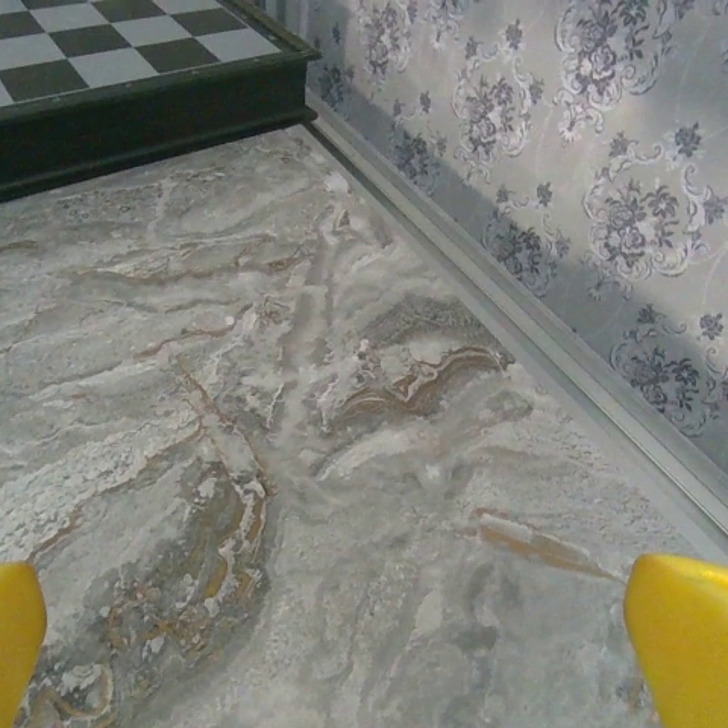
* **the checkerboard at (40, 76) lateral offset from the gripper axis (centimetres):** left: 16.0
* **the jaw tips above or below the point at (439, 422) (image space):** below
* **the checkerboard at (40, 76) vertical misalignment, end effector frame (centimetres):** up: 7.8
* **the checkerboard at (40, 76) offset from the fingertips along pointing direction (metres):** 0.292
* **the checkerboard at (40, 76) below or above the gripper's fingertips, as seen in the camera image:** above
